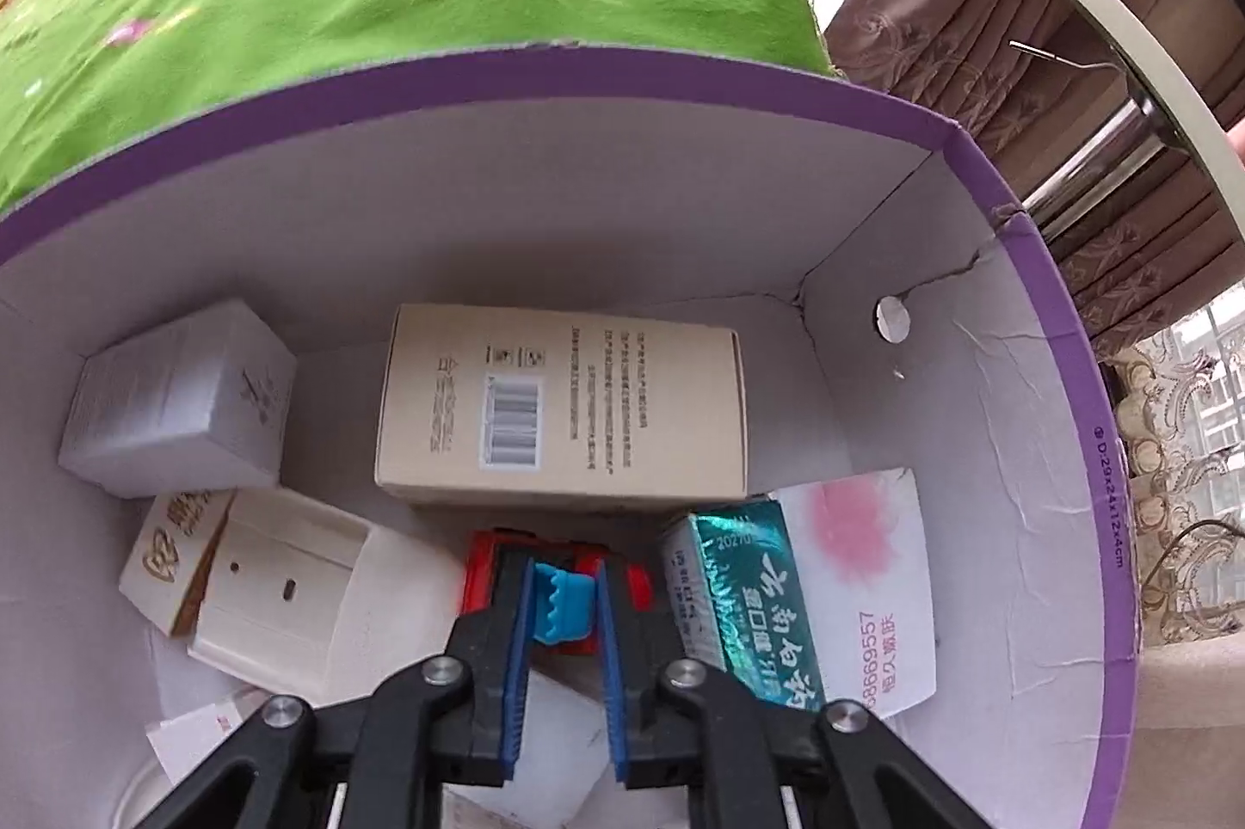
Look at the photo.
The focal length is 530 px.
From the camera's angle, does the barcode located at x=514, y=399 head right if it's pushed away from the teal packet located at x=729, y=562? No.
Which side of the barcode needs a block so the teal packet located at x=729, y=562 can't slide sideways into it, left or right, from the camera's view? Right.
